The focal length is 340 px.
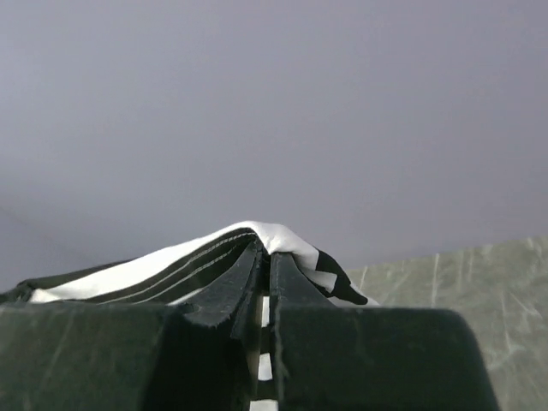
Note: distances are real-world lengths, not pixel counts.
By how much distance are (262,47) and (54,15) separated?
10.35 inches

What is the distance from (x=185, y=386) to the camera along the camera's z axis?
0.040 m

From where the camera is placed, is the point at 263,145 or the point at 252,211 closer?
the point at 263,145

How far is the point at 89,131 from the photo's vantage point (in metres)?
0.546

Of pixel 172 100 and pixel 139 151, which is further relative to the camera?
pixel 139 151

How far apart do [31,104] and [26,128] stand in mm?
62

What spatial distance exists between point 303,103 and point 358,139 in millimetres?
101

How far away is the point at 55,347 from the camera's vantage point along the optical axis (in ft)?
0.103

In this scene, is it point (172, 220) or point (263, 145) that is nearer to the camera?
point (263, 145)

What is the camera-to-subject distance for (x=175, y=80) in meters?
0.460

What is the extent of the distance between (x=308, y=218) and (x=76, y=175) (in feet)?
1.469

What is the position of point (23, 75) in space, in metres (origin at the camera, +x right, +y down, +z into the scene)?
(-0.373, -0.186, 0.483)

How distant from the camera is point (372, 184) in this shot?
0.565 m

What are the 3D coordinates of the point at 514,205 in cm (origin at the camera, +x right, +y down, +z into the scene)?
(40.0, 0.2, 57.0)

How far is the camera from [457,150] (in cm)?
49.5

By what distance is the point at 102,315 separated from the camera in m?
0.033

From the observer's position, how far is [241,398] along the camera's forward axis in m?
0.076

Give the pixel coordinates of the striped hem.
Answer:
[188,257]
